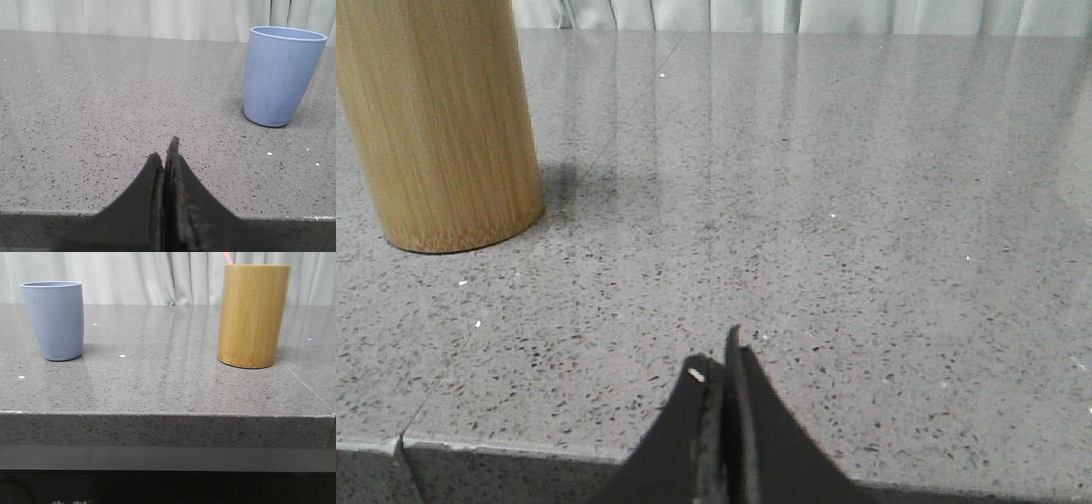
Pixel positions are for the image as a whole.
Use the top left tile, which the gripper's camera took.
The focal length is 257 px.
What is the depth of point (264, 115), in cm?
30.3
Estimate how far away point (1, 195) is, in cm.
19.4
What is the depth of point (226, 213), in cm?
6.9
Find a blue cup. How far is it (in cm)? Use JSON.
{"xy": [281, 76], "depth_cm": 27.0}
